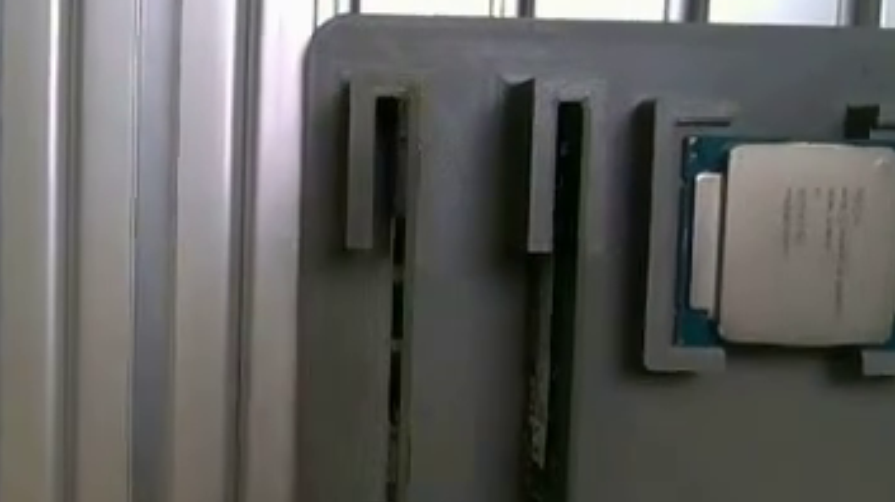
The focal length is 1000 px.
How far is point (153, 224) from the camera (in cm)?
22.9
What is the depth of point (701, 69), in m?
0.217
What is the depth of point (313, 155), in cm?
22.2
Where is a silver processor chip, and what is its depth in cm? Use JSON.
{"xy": [810, 262], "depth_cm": 20.6}
